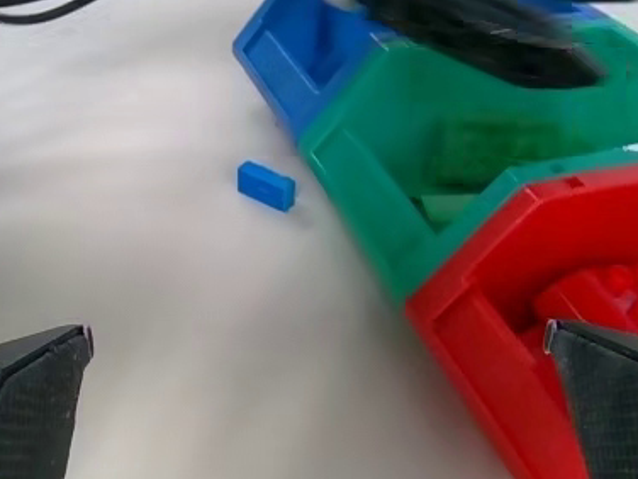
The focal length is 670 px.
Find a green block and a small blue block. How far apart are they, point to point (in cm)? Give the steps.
Green block: pixel (423, 129), depth ≈ 34.4 cm
Small blue block: pixel (263, 185), depth ≈ 34.3 cm
Gap in the image plane ≈ 8.7 cm
Depth gap = 34.4 − 34.3 = 0.1 cm
Total distance = √(gap in the image plane² + depth gap²) = √(8.7² + 0.1²) = 8.7 cm
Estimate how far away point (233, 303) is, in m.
0.299
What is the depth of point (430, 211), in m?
0.297
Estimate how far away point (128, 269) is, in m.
0.312
